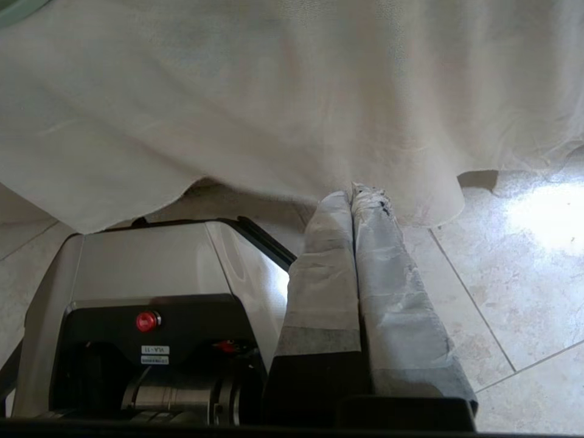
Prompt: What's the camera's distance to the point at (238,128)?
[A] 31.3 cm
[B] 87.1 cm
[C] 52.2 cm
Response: [A]

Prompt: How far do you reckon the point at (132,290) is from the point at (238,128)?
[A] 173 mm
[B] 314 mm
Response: [B]

